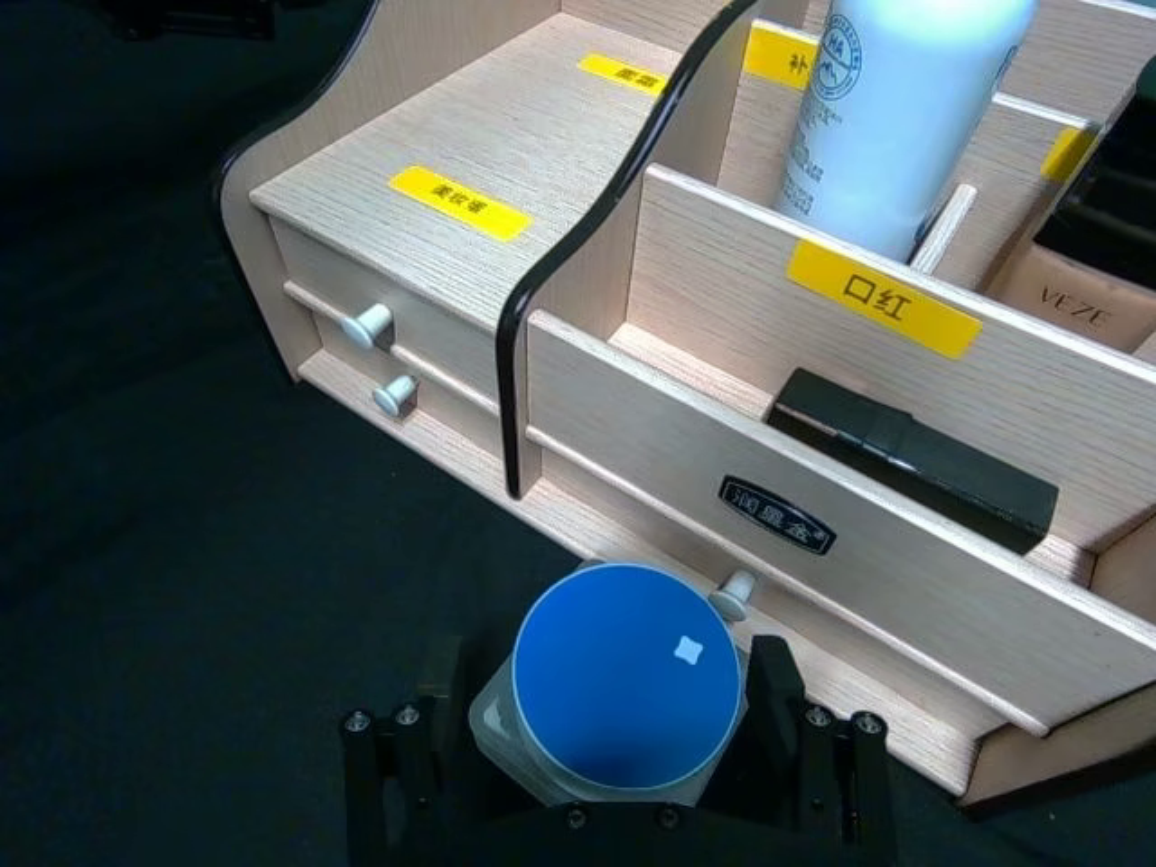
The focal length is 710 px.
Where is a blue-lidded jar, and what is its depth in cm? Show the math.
Pixel: (629, 660)
Edge pixels: (517, 632), (720, 757)
Size in pixels = sqrt((720 - 517)^2 + (757 - 632)^2) = 238 px
Real size: about 5.3 cm
Depth = focal length * real size / size in pixels = 710 * 5.3 / 238 = 15.8 cm
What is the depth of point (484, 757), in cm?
20.0
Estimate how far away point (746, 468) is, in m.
0.17
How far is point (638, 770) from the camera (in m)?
0.15
